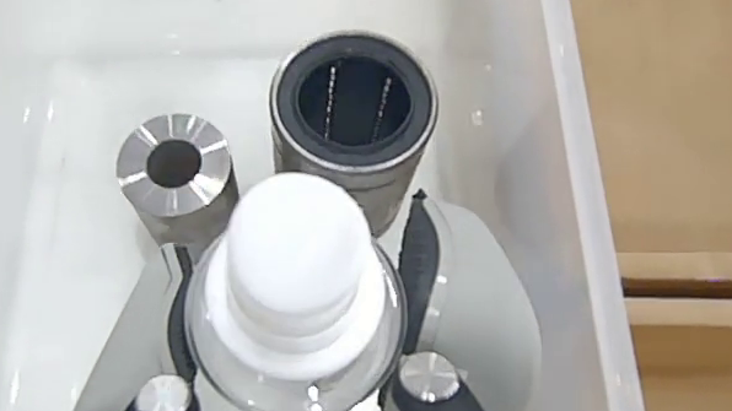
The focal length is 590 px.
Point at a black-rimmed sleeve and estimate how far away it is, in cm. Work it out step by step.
Position in the image: (353, 113)
Opposite edges: (280, 70), (419, 160)
Apparent span = sqrt((419 - 280)**2 + (160 - 70)**2) = 166 px
Physical span ~ 5.2 cm
Depth = focal length * physical span / apparent span = 590 * 5.2 / 166 = 18.5 cm
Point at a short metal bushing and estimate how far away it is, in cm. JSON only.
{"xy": [177, 178], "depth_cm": 20.3}
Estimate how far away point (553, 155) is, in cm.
15.4
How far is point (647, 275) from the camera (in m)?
0.165
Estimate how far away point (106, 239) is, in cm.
23.9
